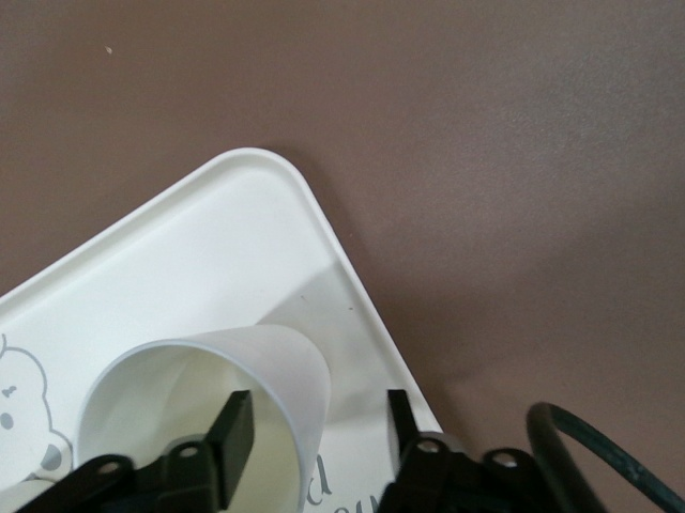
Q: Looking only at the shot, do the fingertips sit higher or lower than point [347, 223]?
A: The fingertips are lower in the shot.
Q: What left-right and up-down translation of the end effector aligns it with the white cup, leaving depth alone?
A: I'd say 2.5 inches to the left and 0.2 inches up.
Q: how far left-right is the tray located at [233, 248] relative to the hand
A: About 1.7 inches to the left, I think.
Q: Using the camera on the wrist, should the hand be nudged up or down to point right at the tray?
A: Looks like up.
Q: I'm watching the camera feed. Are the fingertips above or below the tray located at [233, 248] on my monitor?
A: In the picture, the fingertips are below the tray located at [233, 248].
